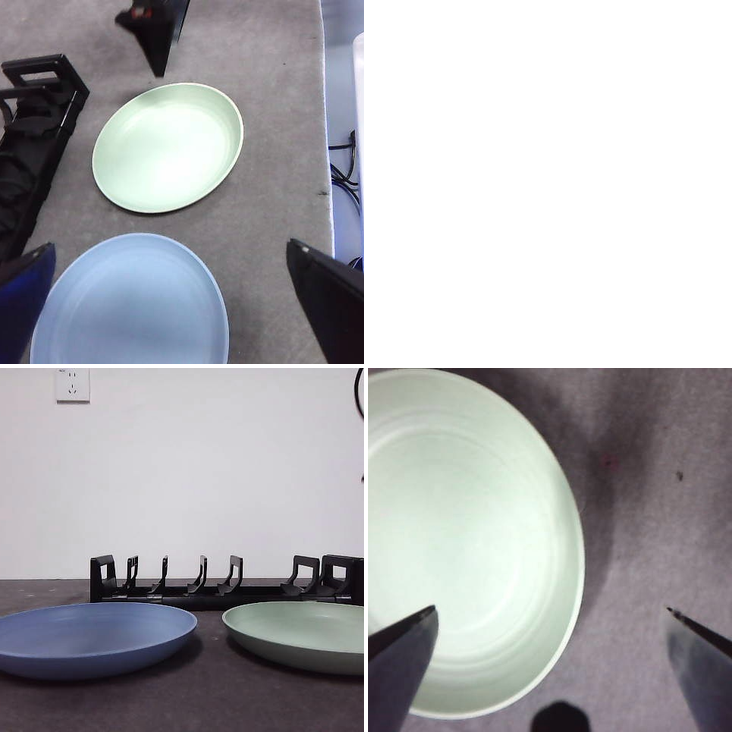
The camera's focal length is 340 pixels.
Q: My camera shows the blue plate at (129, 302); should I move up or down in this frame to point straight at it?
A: down
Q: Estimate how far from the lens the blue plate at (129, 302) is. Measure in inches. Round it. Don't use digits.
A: fourteen inches
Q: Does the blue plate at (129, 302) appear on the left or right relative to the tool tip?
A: left
